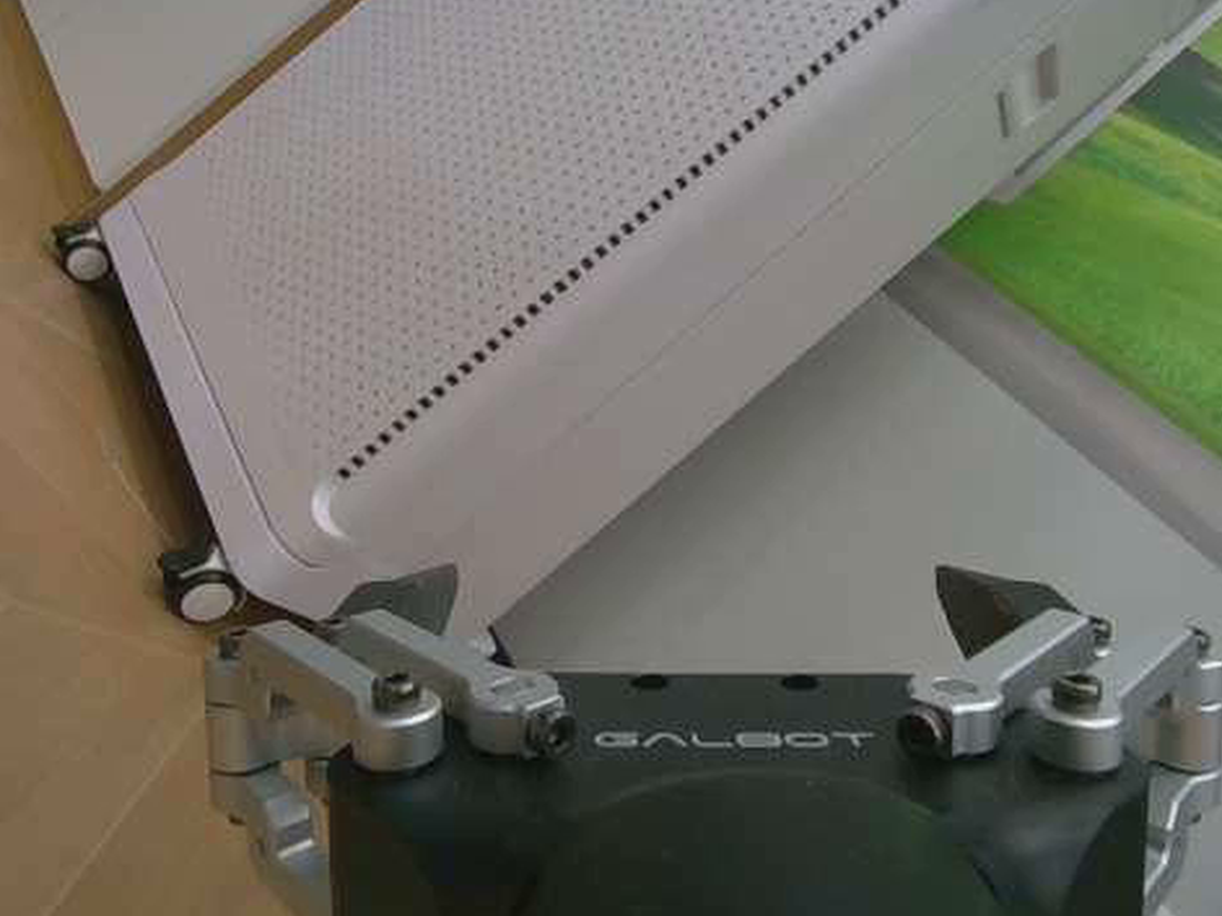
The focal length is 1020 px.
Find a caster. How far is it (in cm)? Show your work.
Position in the image: (203, 590)
Endpoints: (182, 550), (217, 620)
Apparent size = sqrt((217 - 182)^2 + (620 - 550)^2) = 78 px
Physical size ≈ 6.2 cm
Distance from the camera = focal length * physical size / apparent size = 1020 * 6.2 / 78 = 81.1 cm
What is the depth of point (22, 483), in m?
0.742
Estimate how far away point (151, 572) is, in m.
0.804
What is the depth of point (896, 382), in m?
1.179
